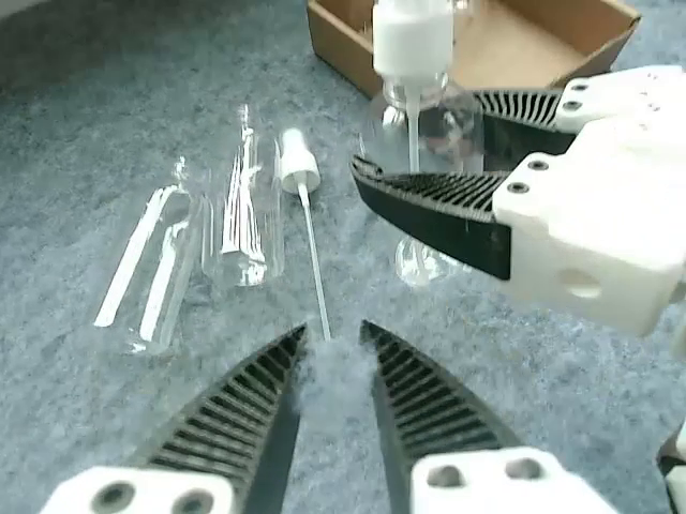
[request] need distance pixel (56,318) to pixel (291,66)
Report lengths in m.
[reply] Close to 0.219 meters.
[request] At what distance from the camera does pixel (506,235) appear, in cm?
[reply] It's 11.8 centimeters away.
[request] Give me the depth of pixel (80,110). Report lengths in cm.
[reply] Roughly 32.8 centimeters from the viewpoint.
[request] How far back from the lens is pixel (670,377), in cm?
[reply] It's about 23.2 centimeters away.
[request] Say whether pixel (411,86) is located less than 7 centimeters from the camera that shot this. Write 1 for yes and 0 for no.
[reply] 0
